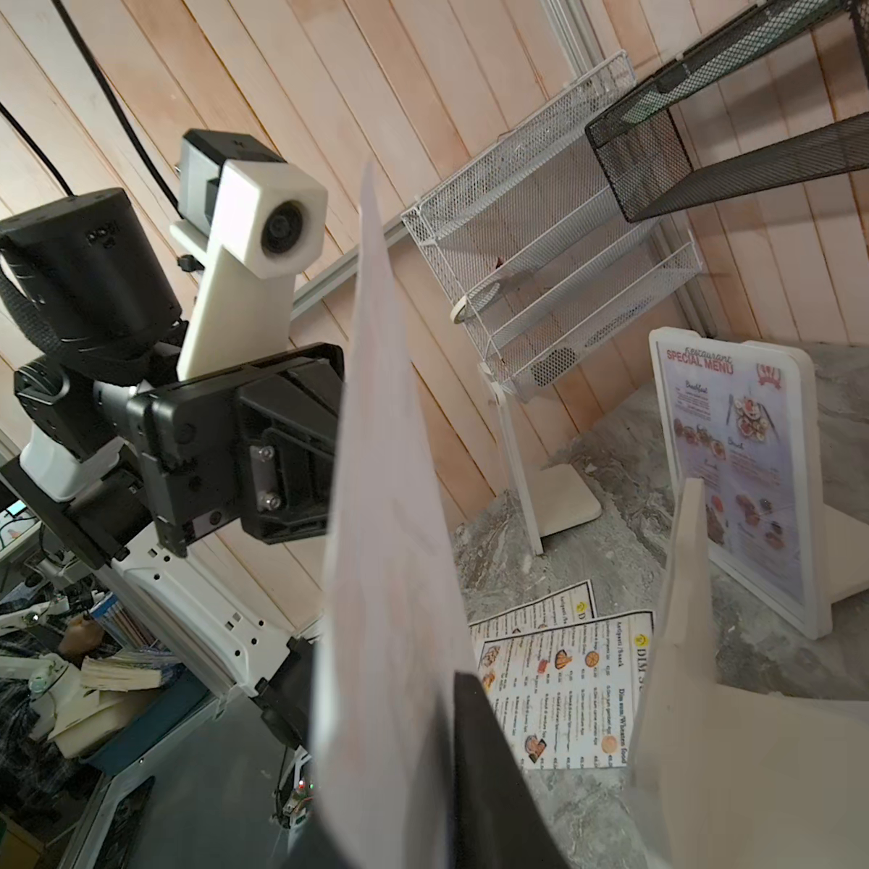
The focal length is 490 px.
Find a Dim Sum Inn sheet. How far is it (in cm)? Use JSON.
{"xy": [561, 677], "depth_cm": 48.8}
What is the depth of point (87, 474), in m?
0.45
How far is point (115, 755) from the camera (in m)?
0.86
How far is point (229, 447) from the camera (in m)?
0.19
